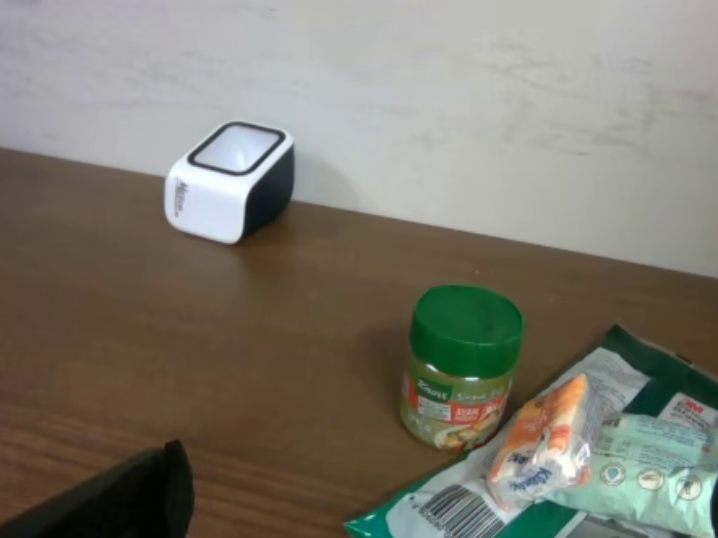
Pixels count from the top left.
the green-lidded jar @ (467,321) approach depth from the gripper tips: 19 centimetres
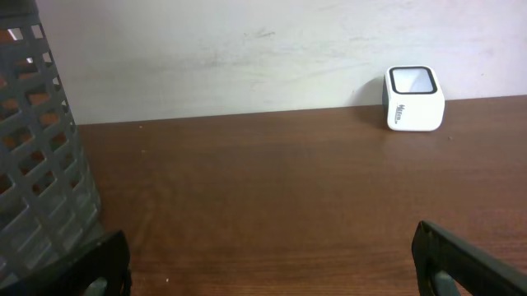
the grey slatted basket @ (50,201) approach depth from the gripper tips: 12 centimetres
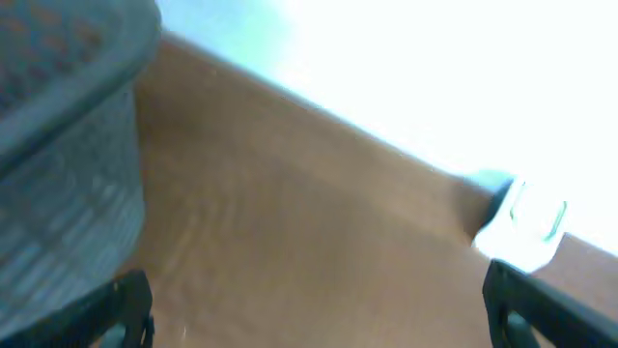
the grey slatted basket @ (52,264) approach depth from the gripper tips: 9 centimetres
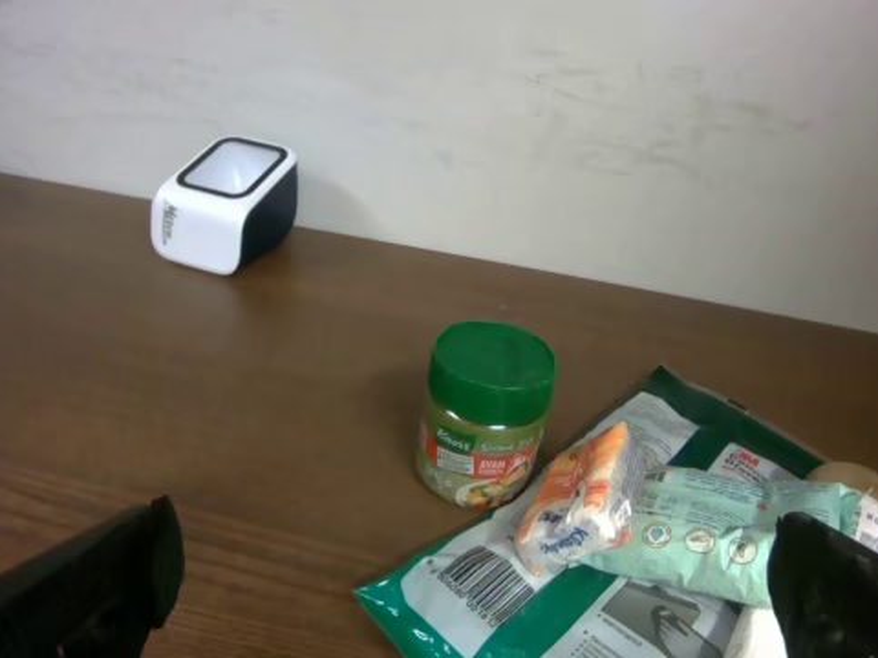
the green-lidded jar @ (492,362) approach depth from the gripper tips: 19 centimetres
